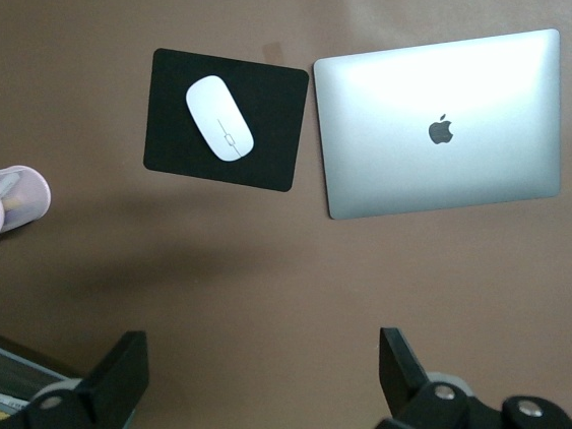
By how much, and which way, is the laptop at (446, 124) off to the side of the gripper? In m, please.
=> right 0.210 meters
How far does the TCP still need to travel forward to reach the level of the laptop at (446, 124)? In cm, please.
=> 35.1 centimeters
